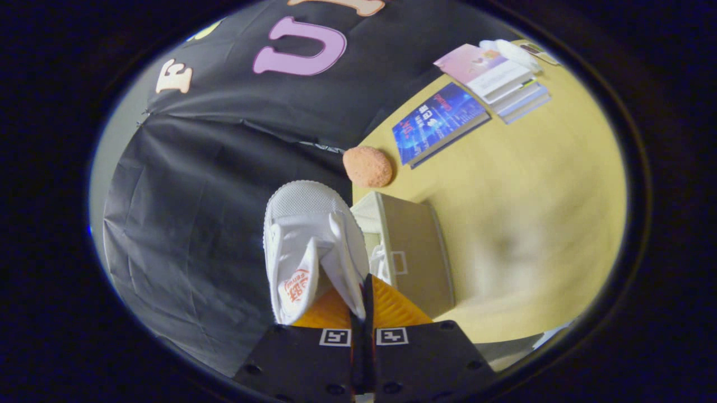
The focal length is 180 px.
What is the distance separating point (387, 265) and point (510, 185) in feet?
0.88

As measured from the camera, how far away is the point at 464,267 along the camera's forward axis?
29.5 centimetres

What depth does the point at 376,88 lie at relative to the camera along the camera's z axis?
1.847ft

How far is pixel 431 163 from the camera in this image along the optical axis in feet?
1.37

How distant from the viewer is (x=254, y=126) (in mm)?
662

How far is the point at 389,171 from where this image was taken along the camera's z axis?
1.642ft

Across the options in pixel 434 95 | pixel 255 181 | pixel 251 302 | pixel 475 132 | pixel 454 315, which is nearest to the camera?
pixel 454 315

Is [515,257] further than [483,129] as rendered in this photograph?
No

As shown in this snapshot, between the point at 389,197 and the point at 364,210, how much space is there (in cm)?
7.1

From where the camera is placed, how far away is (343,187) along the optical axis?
33.49 inches

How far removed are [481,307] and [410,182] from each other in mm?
375

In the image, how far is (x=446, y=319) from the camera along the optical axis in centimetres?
28.0

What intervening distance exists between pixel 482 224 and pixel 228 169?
33.25 inches

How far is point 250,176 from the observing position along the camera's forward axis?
2.082ft

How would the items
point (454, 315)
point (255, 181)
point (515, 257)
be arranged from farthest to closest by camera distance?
point (255, 181) > point (454, 315) > point (515, 257)

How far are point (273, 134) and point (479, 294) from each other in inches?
38.81

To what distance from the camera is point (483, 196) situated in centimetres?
29.5

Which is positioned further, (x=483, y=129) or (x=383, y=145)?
(x=383, y=145)

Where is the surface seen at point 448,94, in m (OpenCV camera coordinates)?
(0.220, -0.336, 0.345)

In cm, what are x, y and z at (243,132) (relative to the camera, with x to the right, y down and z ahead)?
(-53.6, -39.1, 63.6)

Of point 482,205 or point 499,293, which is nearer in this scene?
point 499,293

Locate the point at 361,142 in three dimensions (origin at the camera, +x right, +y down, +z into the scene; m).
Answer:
(-0.005, -0.335, 0.768)

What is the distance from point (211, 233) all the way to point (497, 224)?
32.18 inches
